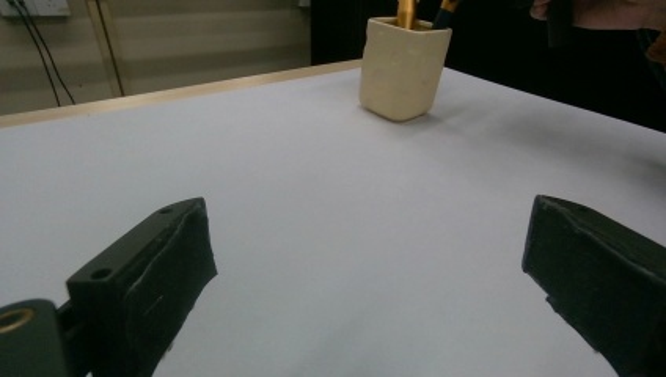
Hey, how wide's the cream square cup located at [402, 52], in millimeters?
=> 99 millimeters
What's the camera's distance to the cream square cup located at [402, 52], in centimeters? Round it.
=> 38 centimeters
